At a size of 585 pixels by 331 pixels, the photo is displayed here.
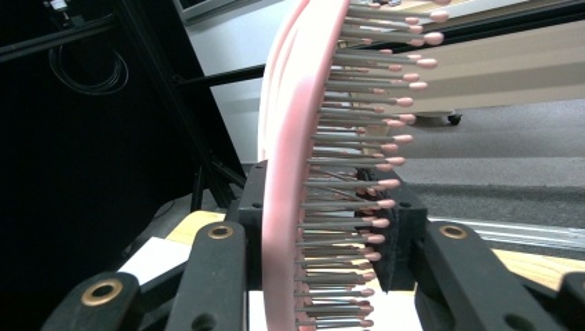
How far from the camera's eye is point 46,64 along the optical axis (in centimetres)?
108.3

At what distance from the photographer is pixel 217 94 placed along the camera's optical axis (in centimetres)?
162.9

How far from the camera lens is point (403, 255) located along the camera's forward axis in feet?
0.267

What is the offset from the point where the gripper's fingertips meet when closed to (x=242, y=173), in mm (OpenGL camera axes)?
(-290, -31, -1609)

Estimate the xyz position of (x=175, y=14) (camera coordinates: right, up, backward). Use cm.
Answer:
(-47.8, 63.0, -123.3)

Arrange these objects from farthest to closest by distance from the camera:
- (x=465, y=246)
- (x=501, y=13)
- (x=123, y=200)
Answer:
(x=123, y=200)
(x=501, y=13)
(x=465, y=246)

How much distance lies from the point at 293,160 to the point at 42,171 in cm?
133.1

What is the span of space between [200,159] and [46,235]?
688 mm

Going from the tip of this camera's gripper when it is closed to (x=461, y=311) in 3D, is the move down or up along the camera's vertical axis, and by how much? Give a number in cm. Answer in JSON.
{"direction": "down", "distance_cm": 1.8}

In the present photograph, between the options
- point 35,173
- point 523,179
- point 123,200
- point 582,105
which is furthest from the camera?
point 582,105

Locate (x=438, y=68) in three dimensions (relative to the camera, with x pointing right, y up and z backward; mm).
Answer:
(562, 375, -1140)

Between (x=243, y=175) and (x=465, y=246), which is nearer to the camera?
(x=465, y=246)

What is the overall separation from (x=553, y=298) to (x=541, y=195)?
1.382 meters

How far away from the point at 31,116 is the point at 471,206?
5.428 ft

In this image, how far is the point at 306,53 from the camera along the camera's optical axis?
0.208 feet

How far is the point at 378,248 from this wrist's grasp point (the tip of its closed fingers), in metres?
0.035

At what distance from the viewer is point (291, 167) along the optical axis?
0.067 m

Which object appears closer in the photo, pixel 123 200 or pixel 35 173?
pixel 35 173

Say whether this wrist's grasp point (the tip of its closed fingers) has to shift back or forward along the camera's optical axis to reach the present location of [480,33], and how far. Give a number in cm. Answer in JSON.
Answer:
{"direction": "forward", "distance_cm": 73.0}

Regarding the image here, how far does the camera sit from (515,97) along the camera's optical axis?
109.0cm

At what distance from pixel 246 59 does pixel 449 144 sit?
1.112 meters

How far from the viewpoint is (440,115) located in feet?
5.693

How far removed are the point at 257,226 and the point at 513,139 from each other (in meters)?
1.721

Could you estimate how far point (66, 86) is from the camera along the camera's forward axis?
1139 mm

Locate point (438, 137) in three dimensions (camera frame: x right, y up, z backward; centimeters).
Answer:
(79.9, 15.8, -162.3)

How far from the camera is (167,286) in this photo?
2.62 inches
